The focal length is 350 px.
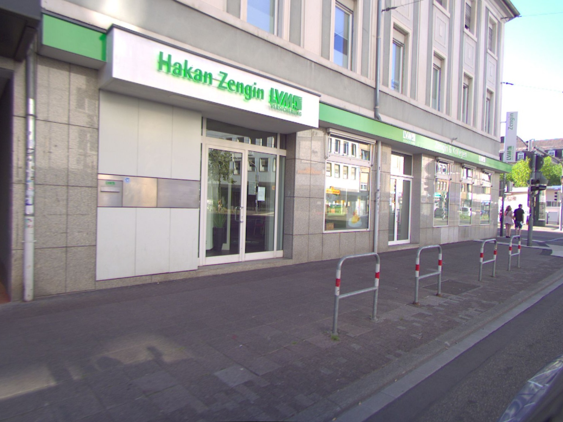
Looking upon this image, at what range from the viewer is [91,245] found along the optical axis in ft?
16.9

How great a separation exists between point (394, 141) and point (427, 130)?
2.48 metres

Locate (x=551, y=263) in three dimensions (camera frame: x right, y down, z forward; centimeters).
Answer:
(736, 137, 1007)

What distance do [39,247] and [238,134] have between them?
5.62 metres

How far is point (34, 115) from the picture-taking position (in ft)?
14.7

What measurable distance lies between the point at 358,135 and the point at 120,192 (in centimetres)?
651

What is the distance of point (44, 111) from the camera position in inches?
184

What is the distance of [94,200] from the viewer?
5156mm

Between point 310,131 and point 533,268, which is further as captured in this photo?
point 533,268

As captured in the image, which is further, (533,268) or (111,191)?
(533,268)

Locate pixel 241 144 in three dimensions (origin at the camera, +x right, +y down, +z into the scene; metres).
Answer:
(-0.87, -1.38, 7.46)

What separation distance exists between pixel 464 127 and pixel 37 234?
51.7ft

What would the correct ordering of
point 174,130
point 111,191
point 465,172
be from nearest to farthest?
1. point 111,191
2. point 174,130
3. point 465,172

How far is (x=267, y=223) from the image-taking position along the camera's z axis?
942cm

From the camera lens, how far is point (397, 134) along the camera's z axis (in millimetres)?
10565

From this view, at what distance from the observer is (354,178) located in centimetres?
1085

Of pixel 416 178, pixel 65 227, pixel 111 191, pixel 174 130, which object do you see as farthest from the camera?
pixel 416 178

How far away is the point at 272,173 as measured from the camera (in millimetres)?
8884

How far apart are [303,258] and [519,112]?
16.4 meters

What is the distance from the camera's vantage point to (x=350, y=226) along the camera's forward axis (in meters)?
10.5

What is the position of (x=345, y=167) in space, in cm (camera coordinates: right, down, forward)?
(201, -130, 1112)

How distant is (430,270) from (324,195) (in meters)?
2.94
